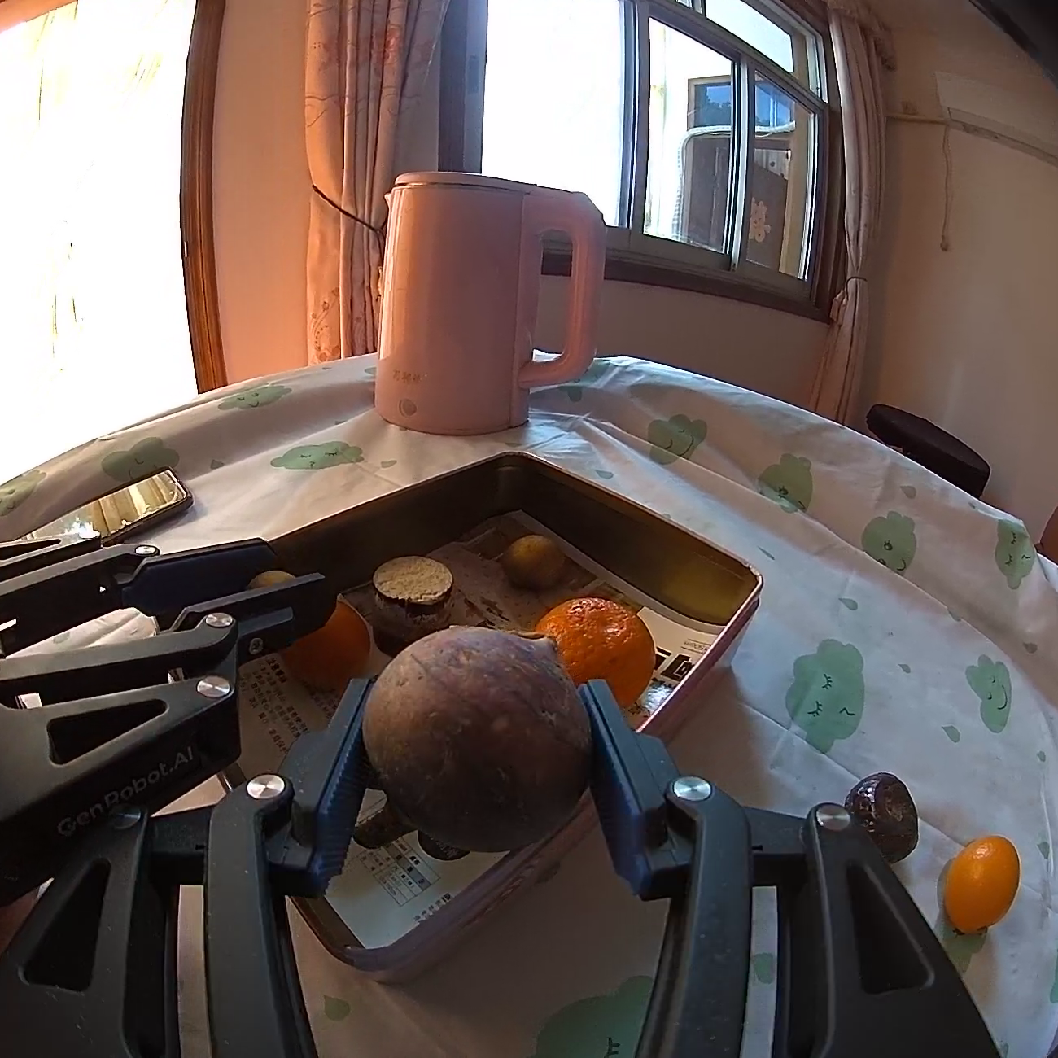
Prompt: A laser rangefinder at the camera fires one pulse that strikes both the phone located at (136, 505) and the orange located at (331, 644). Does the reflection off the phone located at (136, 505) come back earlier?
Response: No

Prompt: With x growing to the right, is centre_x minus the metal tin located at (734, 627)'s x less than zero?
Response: Yes

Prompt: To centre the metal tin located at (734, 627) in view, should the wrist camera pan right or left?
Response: Right

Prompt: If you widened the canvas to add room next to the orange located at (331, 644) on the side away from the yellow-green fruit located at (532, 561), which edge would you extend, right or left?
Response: Left

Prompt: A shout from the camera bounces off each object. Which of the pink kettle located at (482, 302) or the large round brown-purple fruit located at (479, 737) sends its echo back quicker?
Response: The large round brown-purple fruit

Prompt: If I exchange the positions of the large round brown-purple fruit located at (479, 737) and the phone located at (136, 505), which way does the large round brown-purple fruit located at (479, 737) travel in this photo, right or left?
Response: Left

